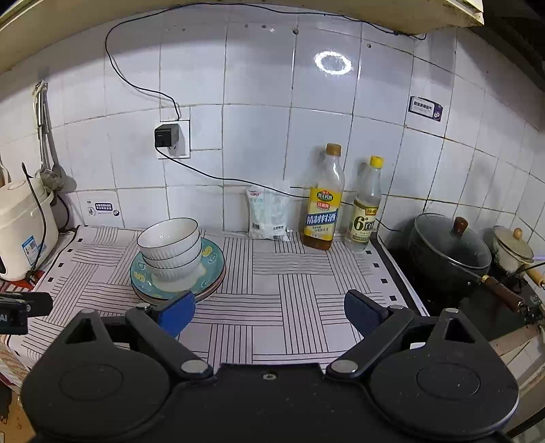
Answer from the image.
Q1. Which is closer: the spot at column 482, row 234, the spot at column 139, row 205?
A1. The spot at column 139, row 205.

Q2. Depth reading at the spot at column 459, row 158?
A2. Around 59.9 centimetres.

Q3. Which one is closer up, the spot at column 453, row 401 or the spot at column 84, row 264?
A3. The spot at column 453, row 401.

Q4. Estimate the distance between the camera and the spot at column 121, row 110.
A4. Around 47.9 centimetres.

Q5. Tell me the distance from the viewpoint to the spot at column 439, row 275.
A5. Around 50.6 centimetres.

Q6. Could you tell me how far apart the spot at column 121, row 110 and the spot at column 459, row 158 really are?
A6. Around 95.2 centimetres.

